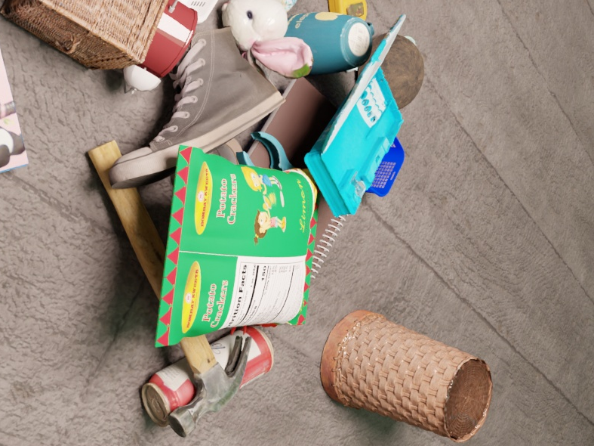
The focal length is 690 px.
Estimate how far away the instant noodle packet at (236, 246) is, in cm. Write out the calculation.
Edge pixels: (181, 145), (181, 339)
Real size parallel to the image plane ≈ 21.4 cm
Apparent size = 339 - 145 = 194 px
Depth = focal length * real size / apparent size = 690 * 21.4 / 194 = 76.1 cm
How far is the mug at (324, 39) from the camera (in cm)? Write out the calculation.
Edge pixels: (285, 33), (374, 32)
Real size parallel to the image plane ≈ 11.9 cm
Apparent size = sqrt((374 - 285)^2 + (33 - 32)^2) = 89 px
Depth = focal length * real size / apparent size = 690 * 11.9 / 89 = 92.3 cm
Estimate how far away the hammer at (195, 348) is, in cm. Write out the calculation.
Edge pixels: (110, 141), (195, 427)
Real size parallel to the image plane ≈ 33.7 cm
Apparent size = sqrt((195 - 110)^2 + (427 - 141)^2) = 298 px
Depth = focal length * real size / apparent size = 690 * 33.7 / 298 = 78.0 cm
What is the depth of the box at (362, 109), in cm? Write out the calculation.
Edge pixels: (404, 15), (313, 177)
Real size parallel to the image plane ≈ 23.3 cm
Apparent size = sqrt((404 - 313)^2 + (177 - 15)^2) = 186 px
Depth = focal length * real size / apparent size = 690 * 23.3 / 186 = 86.4 cm
